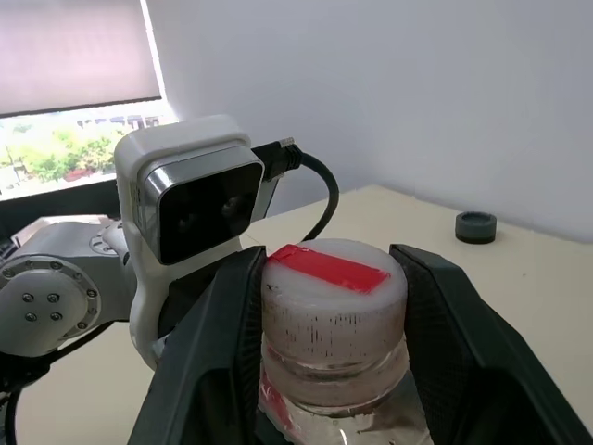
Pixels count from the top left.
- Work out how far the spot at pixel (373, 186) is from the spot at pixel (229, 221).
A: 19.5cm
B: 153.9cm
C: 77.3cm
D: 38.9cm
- C
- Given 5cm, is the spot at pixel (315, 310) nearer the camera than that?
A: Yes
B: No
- B
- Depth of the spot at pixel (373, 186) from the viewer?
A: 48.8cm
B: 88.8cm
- B
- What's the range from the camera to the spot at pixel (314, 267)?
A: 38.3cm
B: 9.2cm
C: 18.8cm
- B
